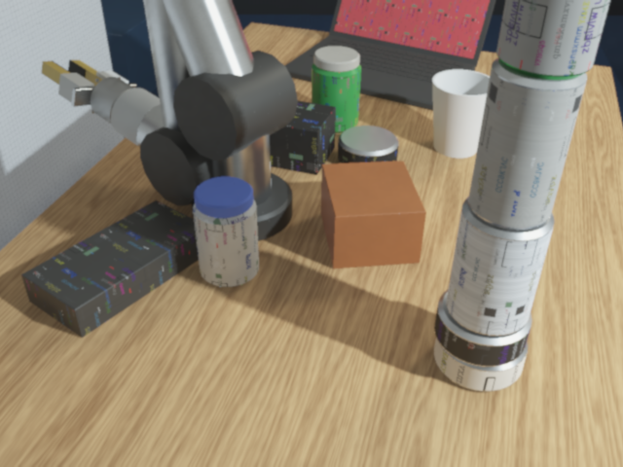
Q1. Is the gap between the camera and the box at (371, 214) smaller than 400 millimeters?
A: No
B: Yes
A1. A

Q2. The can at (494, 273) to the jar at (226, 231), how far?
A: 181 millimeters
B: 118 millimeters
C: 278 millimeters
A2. C

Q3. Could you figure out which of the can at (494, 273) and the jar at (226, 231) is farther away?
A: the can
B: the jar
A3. B

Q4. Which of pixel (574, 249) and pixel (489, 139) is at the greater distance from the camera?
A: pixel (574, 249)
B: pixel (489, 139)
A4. A

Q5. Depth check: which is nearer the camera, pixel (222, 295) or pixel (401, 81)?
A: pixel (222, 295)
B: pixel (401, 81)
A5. A

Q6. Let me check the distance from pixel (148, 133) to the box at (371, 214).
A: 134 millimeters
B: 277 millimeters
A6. B

